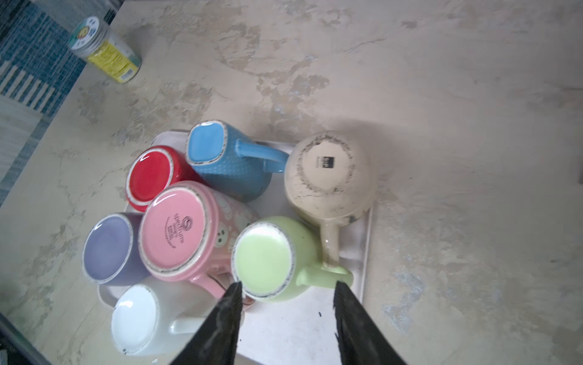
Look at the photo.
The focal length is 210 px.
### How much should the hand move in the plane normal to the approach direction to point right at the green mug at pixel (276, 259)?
left 8mm, down 42mm

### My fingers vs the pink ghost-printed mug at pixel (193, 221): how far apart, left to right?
left 84mm

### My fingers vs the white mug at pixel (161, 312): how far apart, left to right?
left 113mm

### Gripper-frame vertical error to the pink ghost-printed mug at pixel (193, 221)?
down 28mm

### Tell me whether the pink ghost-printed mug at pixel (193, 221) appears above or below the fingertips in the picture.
above

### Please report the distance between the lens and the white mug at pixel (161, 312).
185mm

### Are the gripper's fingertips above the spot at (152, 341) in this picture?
yes

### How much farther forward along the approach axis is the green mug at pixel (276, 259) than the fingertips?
61mm

